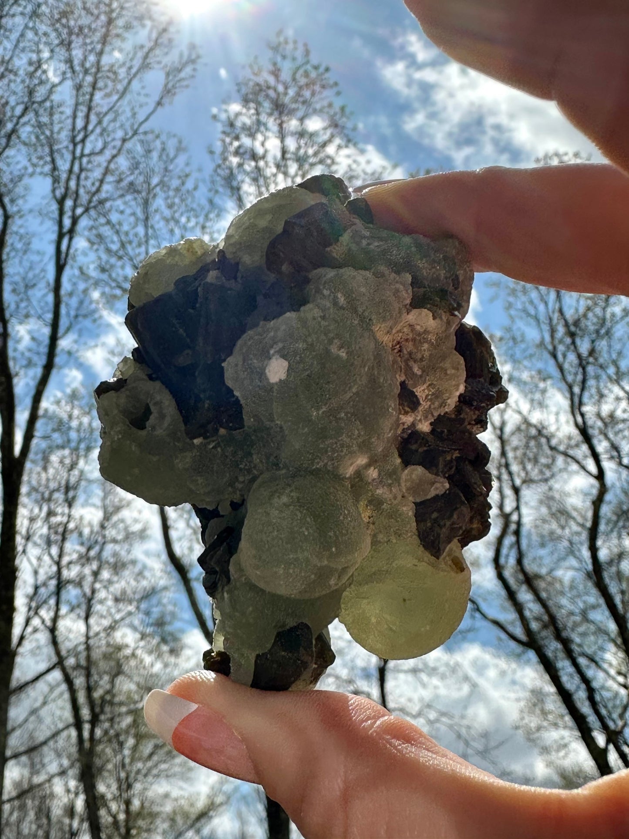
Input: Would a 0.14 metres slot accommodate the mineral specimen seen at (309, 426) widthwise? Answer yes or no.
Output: yes
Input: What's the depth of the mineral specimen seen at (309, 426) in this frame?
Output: 4.0 inches.
